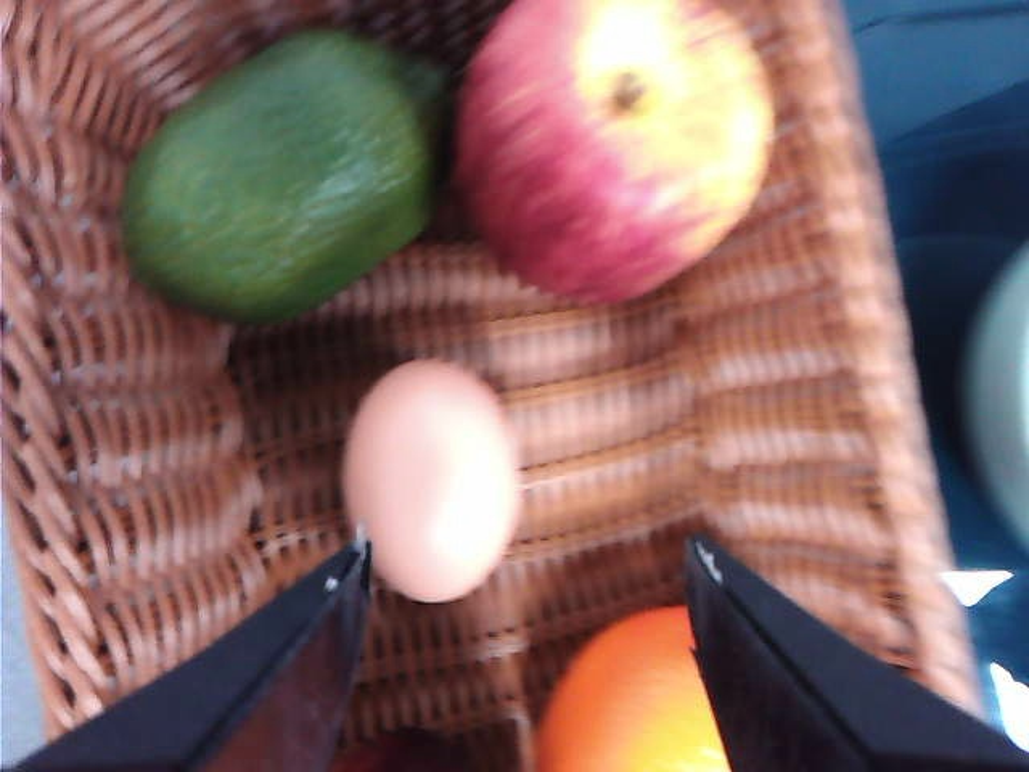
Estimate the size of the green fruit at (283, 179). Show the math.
Real size ≈ 8.4 cm
Endpoints: (141, 279), (439, 72)
Apparent size = √((439 − 141)² + (279 − 72)²) = 363 px
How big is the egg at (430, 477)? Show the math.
Real size ≈ 5.8 cm
Endpoints: (430, 361), (430, 600)
Apparent size = 600 − 361 = 239 px
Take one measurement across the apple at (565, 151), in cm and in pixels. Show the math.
Real size ≈ 6.9 cm
Endpoints: (457, 151), (767, 151)
Apparent size = 767 − 457 = 310 px
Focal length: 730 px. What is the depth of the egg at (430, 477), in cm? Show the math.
Distance from the camera = focal length × real size ÷ apparent size = 730 × 5.8 ÷ 239 = 17.7 cm
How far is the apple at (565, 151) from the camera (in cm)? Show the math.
Distance from the camera = focal length × real size ÷ apparent size = 730 × 6.9 ÷ 310 = 16.2 cm
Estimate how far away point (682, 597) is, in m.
0.22
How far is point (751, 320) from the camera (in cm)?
20.0
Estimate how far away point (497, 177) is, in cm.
15.7
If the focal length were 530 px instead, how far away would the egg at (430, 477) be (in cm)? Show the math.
Distance from the camera = focal length × real size ÷ apparent size = 530 × 5.8 ÷ 239 = 12.9 cm
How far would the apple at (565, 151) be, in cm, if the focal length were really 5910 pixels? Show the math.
Distance from the camera = focal length × real size ÷ apparent size = 5910 × 6.9 ÷ 310 = 131.5 cm
